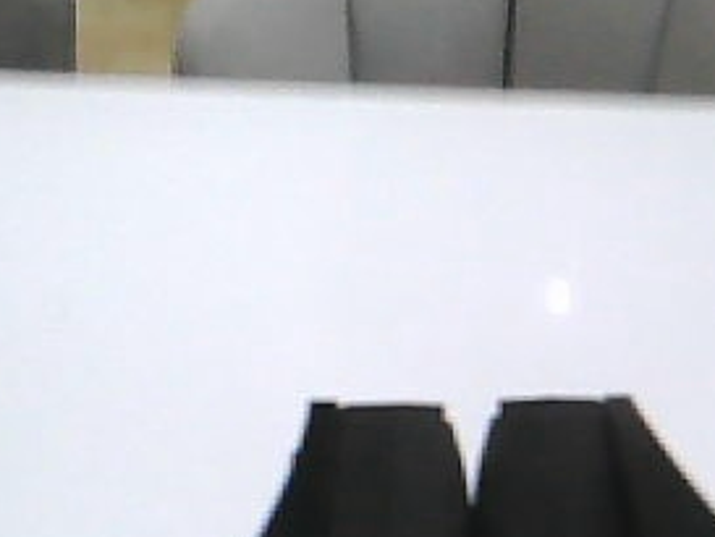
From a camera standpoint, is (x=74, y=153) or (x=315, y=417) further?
(x=74, y=153)

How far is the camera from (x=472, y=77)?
103.5 centimetres

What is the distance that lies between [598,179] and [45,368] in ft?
1.12

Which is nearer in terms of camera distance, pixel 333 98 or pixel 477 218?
pixel 477 218

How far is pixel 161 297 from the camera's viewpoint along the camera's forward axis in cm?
68.9

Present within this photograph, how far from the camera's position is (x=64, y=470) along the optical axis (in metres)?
0.59

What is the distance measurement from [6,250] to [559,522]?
0.66 meters

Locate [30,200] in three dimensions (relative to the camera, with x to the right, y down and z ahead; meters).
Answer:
(-0.190, -0.041, 0.769)

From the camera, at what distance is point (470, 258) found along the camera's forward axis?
0.71 meters

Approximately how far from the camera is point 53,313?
2.226 feet

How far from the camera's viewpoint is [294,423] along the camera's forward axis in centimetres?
60.7

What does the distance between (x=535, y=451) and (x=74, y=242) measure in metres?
0.64

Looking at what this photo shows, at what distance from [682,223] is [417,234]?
0.15 meters

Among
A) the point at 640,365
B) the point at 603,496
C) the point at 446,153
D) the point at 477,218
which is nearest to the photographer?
the point at 603,496

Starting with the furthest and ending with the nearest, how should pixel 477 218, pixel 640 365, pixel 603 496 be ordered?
pixel 477 218
pixel 640 365
pixel 603 496

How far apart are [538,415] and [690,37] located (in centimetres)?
85.9

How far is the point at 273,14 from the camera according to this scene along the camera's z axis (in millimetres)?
978

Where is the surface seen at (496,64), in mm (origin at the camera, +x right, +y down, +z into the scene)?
(113, -166, 1034)

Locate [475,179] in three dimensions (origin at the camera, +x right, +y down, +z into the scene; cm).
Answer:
(7.2, -5.4, 78.0)

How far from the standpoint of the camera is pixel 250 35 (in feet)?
3.19

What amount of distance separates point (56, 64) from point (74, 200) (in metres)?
0.36

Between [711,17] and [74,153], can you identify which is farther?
[711,17]

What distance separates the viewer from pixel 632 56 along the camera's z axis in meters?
0.97
